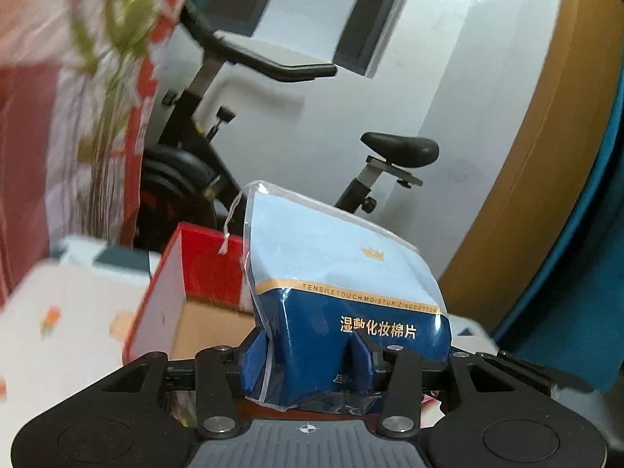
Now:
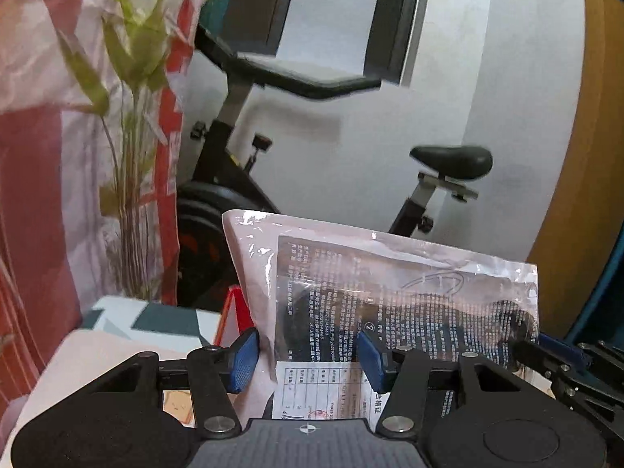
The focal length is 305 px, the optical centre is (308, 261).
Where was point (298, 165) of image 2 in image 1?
[257, 139]
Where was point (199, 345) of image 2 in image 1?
[149, 281]
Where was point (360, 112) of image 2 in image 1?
[322, 96]
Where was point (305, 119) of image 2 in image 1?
[269, 97]
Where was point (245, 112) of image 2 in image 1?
[214, 86]
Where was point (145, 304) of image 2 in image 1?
[104, 243]
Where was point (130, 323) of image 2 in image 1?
[91, 259]
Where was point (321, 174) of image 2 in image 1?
[278, 150]
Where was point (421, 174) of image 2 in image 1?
[369, 157]
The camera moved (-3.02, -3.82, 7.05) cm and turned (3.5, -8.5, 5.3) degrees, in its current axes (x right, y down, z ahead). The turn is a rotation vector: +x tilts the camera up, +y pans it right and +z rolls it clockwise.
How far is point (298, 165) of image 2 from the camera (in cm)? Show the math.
Match in image 1: (257, 139)
Lens distortion: too large to triangulate
Depth ≈ 101.6 cm
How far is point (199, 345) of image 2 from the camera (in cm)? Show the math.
Match in image 1: (149, 281)
Lens distortion: too large to triangulate
Depth ≈ 39.6 cm
